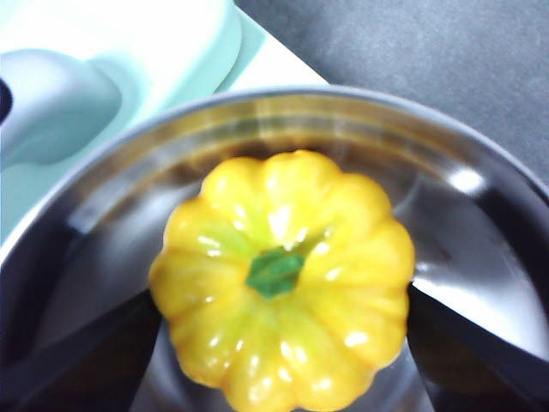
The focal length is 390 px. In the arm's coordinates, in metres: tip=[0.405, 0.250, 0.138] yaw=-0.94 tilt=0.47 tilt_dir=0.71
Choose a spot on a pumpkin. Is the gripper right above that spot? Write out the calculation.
Pumpkin: pixel (283, 278)
Spot straight below the gripper: (284, 297)
Error right in the picture ~ 0.000 m
Error up in the picture ~ 0.008 m
Picture right, in the arm's axes = (cos(yaw), sin(yaw)) = (cos(-0.94), sin(-0.94)) = (0.590, -0.808)
Picture up, in the arm's axes = (-sin(yaw), cos(yaw)) = (0.808, 0.590)
Move = error right * picture right + error up * picture up = 0.000 * (0.590, -0.808) + 0.008 * (0.808, 0.590) = (0.006, 0.005) m
Goal = tip + move = (0.405, 0.250) + (0.006, 0.005) = (0.411, 0.255) m
Distance to move = sqrt(0.006**2 + 0.005**2) = 0.008 m
Lined up (within 0.02 m)? 0.008 < 0.02, so yes
